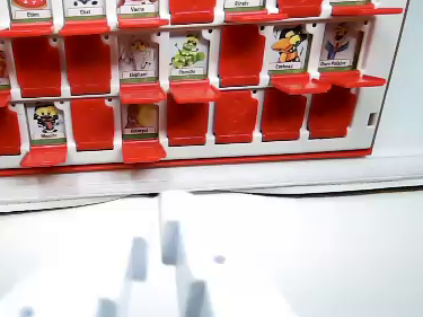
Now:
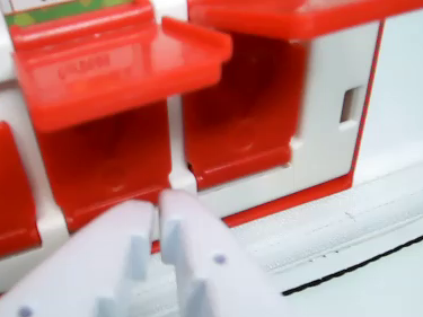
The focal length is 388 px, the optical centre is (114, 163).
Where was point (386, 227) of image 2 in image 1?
[385, 178]
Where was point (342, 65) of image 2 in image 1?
[369, 104]
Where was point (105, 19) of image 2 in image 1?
[294, 76]
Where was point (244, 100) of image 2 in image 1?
[331, 108]
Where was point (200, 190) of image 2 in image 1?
[309, 138]
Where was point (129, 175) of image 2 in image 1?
[286, 125]
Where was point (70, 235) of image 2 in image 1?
[260, 141]
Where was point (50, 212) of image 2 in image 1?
[256, 132]
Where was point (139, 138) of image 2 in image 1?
[293, 113]
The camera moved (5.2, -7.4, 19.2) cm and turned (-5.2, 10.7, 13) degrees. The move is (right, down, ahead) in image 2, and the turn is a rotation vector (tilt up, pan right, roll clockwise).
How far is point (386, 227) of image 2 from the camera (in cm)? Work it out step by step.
Same point in image 1: (385, 178)
Lens distortion: small
Corrected for the turn = (385, 178) rotated by (5.2, -10.7, -13) degrees = (284, 95)
Shift in y = 95 - 227 = -132 px
Pixels from centre = 95 - 163 = -68 px
Depth = (focal length * move down - pixels from centre * move ahead) / shift = (388 * (-7.4) - (-68) * 19.2) / (-132) = (-2871.2 - (-1305.6)) / (-132) = -1565.6 / (-132) = 11.9 cm
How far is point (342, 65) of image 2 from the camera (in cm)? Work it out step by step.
Same point in image 1: (369, 104)
Lens distortion: small
Corrected for the turn = (369, 104) rotated by (5.2, -10.7, -13) degrees = (259, 30)
Shift in x = 259 - 342 = -83 px
Pixels from centre = 259 - 114 = 145 px
Depth = (focal length * move right - pixels from centre * move ahead) / shift = (388 * 5.2 - 145 * 19.2) / (-83) = (2017.6 - 2784) / (-83) = -766.4 / (-83) = 9.2 cm
